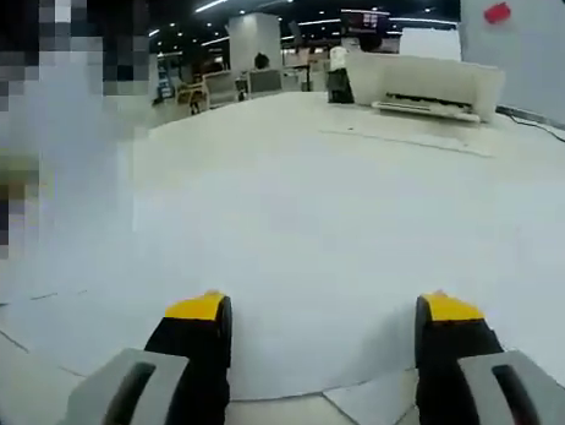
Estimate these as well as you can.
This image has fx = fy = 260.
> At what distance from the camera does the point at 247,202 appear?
22.9 cm
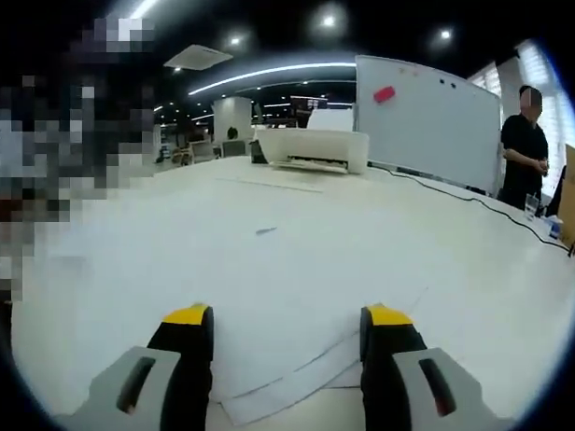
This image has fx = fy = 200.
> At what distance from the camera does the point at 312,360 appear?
8.6 cm
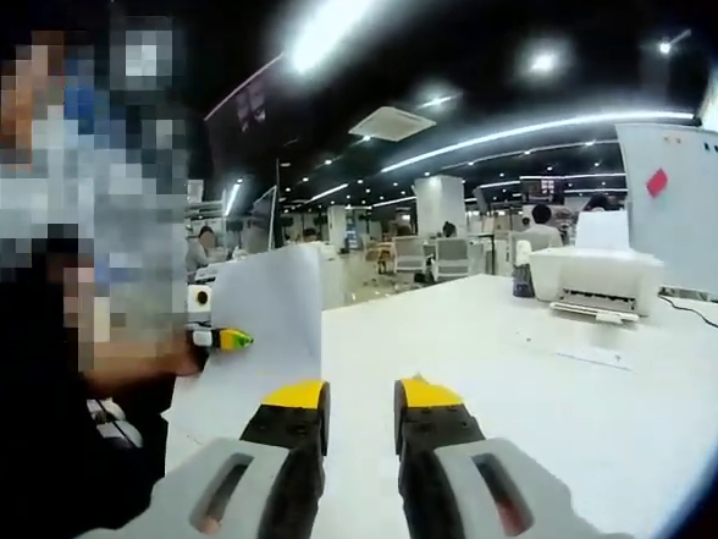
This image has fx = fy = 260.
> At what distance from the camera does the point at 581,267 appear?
48.1 cm
